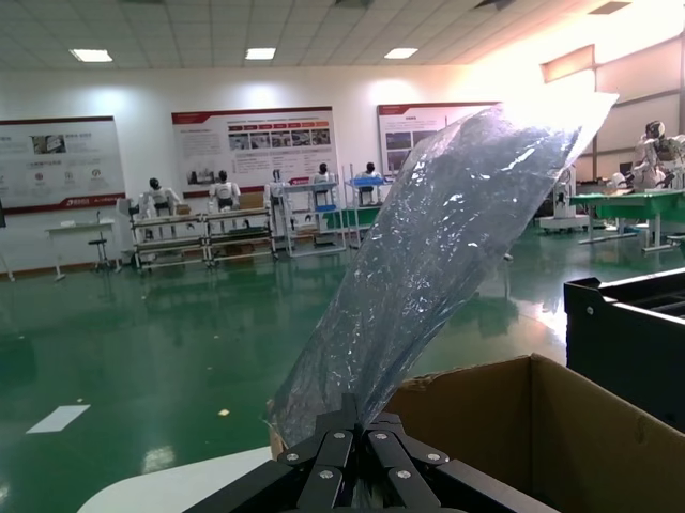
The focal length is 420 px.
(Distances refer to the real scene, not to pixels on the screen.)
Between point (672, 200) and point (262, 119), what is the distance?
5928 millimetres

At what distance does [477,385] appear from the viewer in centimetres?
37.0

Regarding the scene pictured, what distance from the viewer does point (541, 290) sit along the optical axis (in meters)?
3.635

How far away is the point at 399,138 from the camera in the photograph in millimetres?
7601

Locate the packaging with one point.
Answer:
(439, 246)

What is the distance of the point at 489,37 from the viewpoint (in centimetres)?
686.1

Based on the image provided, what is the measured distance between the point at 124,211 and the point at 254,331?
4.285 meters

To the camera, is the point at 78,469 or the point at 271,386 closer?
the point at 78,469

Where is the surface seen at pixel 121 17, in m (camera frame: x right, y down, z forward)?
(-2.724, -2.964, 5.187)

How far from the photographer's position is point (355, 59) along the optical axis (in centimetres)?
728.9

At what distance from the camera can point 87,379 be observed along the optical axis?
2.534 metres

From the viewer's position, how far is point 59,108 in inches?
249.58

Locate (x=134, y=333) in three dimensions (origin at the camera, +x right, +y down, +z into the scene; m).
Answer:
(-1.640, 0.635, 3.337)

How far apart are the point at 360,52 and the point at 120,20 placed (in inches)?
142.65

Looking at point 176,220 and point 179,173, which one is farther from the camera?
point 179,173

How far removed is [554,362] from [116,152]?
24.179 ft

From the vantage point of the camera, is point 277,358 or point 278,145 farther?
point 278,145

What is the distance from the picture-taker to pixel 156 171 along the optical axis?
6.800 meters
